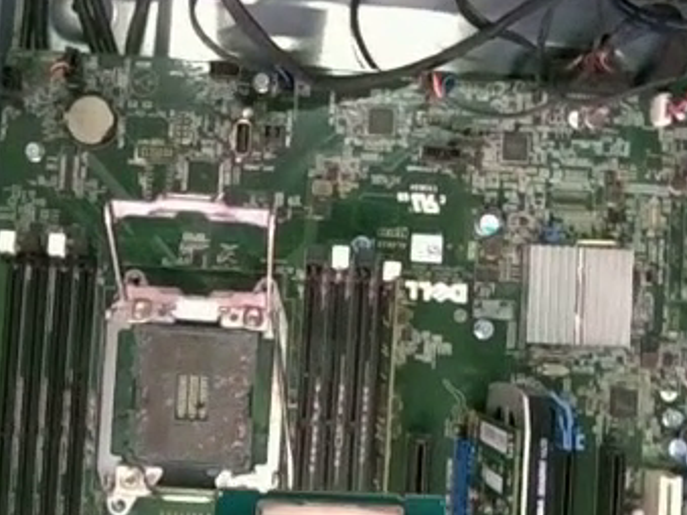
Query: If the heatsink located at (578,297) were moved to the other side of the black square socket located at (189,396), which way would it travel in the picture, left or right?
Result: left
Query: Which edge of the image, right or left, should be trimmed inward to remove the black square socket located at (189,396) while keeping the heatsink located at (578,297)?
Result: left
